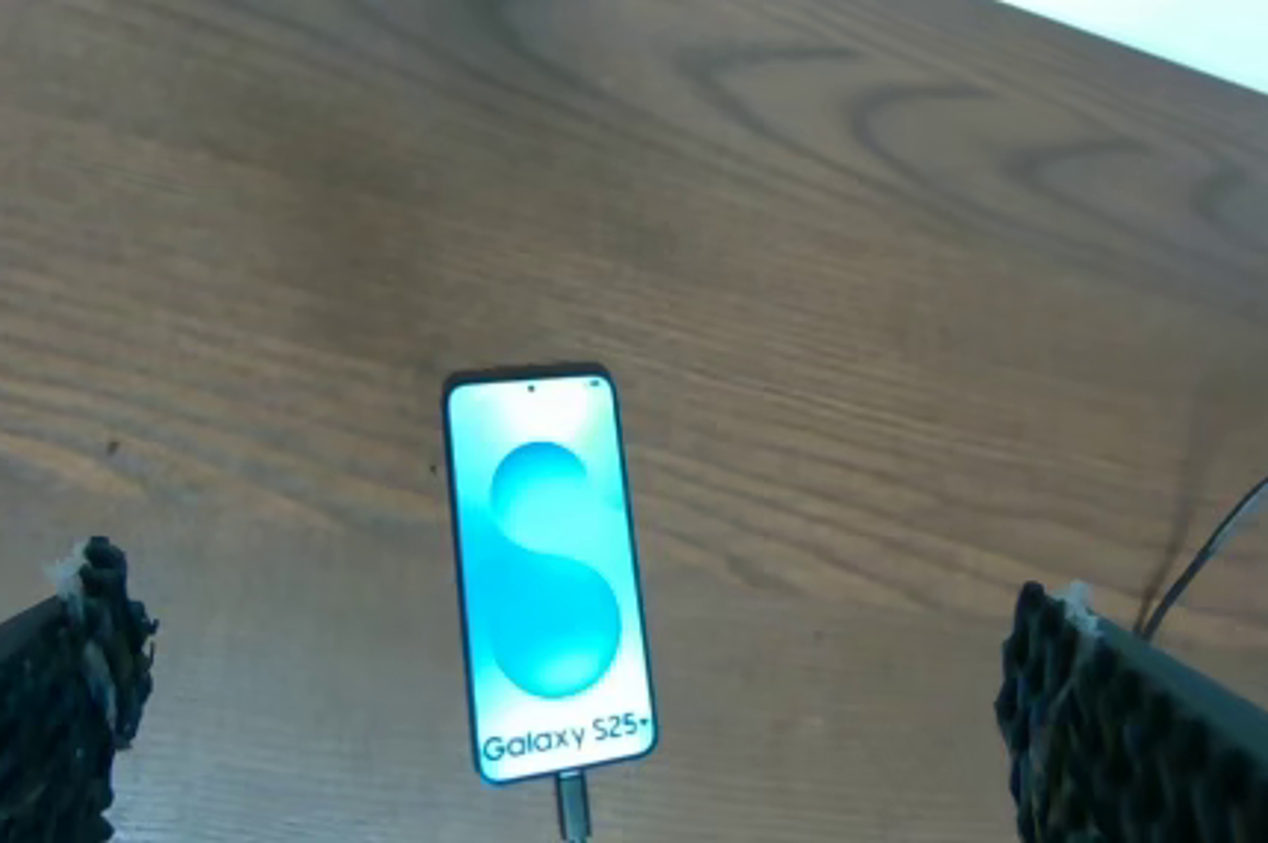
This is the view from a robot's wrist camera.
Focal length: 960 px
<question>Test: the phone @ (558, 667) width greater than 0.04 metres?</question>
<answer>yep</answer>
